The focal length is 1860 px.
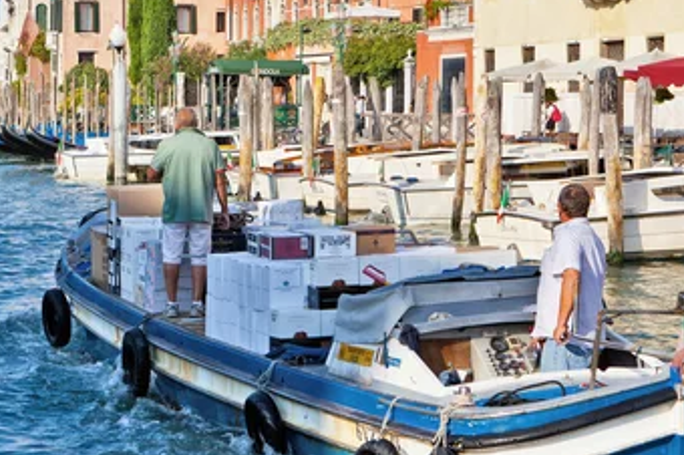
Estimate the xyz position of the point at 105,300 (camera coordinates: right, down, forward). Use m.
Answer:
(-1.68, 0.52, 13.23)

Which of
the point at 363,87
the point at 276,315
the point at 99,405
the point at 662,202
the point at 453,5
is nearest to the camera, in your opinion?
the point at 276,315

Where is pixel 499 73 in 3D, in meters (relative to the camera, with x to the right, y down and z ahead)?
(2.58, -2.52, 30.74)

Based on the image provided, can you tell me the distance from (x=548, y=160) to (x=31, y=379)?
13.3 metres

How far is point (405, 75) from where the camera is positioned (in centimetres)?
4464

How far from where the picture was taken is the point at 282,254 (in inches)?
413

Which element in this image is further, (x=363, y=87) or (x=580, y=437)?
(x=363, y=87)

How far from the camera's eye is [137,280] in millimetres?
12874

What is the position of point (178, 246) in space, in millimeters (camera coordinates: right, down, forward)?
(-1080, 126, 12258)

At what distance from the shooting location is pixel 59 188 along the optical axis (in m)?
39.3

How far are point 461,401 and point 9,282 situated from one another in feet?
41.1

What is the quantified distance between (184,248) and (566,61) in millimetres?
21939

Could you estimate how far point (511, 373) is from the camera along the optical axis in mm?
9359

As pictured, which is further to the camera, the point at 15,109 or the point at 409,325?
the point at 15,109

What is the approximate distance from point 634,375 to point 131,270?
5.13 meters

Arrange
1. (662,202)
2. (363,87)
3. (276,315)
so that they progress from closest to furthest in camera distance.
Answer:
(276,315), (662,202), (363,87)

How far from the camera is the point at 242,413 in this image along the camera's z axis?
1041 centimetres

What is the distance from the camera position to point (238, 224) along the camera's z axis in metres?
13.2

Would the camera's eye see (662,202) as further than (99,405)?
Yes

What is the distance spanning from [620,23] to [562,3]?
6.50ft

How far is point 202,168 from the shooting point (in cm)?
1234

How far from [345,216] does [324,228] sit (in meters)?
14.1

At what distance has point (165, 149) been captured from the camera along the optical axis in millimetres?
12402
